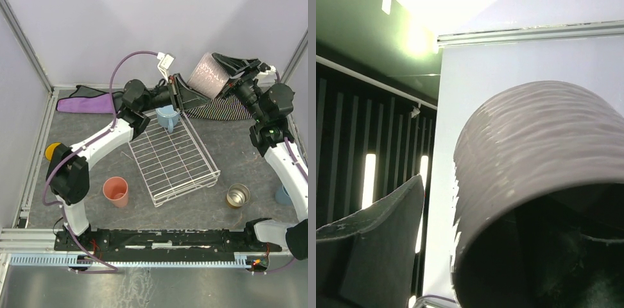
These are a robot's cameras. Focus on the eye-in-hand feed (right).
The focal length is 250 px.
Please report the distance between the lens and pixel (347, 96).
1.95 m

In this picture, how far from the camera is pixel (488, 144)?
0.10 m

Depth to the ribbed wall near (542, 147), please.
0.08 m

How much more remote from the camera is pixel (387, 113) than pixel (537, 122)?
2.28 m

Where along the depth axis is pixel (411, 114), counting from the camera?
2.70 m

How far is pixel (325, 170) to the ribbed wall near (542, 147)?
2.08 m

Find the distance between pixel (403, 57) and the camera.
1.71 m

is pixel (325, 170) closer than 0.9 m to the camera
Answer yes or no.
no

